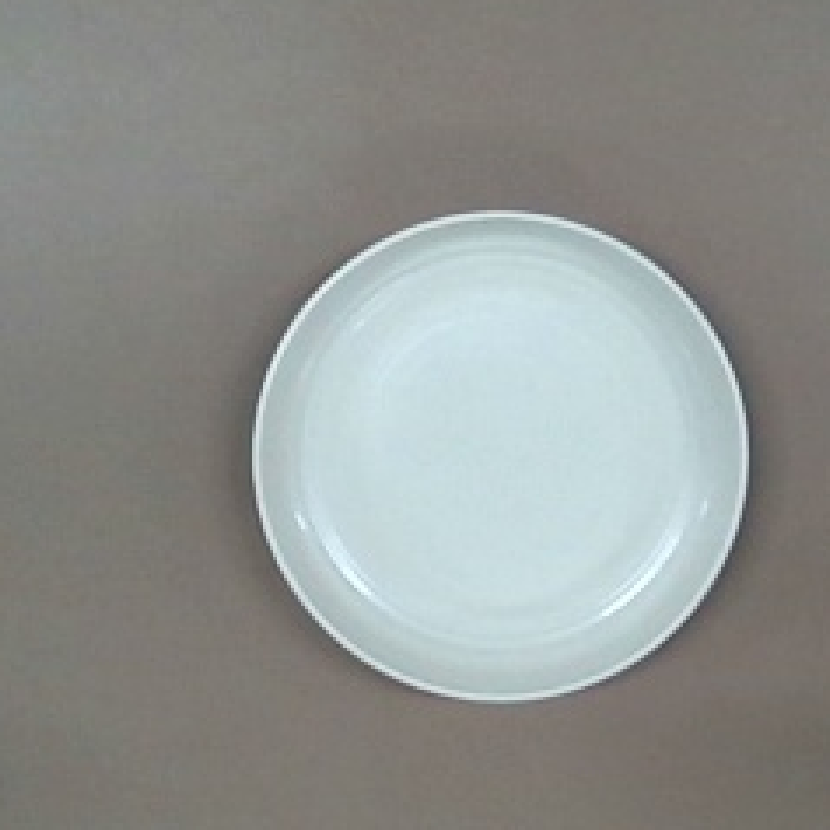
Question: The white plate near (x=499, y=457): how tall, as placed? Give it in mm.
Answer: 16 millimetres

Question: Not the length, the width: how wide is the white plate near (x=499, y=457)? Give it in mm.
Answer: 200 millimetres

